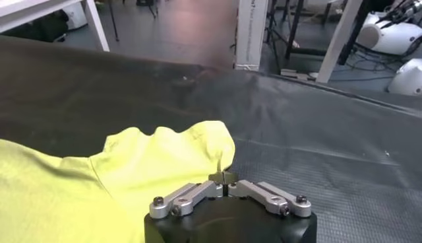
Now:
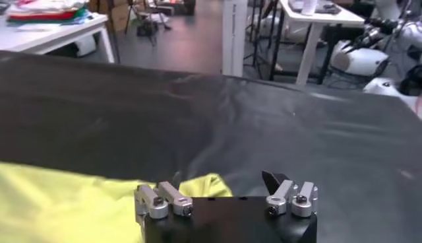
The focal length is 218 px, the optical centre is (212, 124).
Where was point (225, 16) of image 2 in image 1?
out of view
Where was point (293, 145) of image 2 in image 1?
[383, 221]
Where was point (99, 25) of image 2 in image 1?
out of view
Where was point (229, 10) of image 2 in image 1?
out of view
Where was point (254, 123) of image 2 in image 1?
[309, 170]
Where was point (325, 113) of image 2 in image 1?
[418, 151]
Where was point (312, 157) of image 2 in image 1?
out of view
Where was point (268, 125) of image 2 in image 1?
[331, 175]
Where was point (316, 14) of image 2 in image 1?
out of view
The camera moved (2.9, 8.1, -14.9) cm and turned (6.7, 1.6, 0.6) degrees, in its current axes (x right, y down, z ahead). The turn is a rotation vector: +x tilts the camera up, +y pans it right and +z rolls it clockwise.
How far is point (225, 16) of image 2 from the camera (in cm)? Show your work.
In image 1: out of view, so can't triangulate
Depth by eye ≈ 104.1 cm
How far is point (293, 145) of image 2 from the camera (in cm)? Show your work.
In image 1: (383, 221)
Lens distortion: small
With the camera's turn undone = (383, 221) rotated by (-6.7, -1.6, -0.6) degrees = (384, 249)
Parallax in y = 249 - 145 = 104 px
Pixels from centre = 249 - 124 = 125 px
Depth = (focal length × move down - pixels from centre × move ahead) / parallax = (218 × 8.1 - 125 × (-14.9)) / 104 = (1765.8 - (-1862.5)) / 104 = 3628.3 / 104 = 34.9 cm
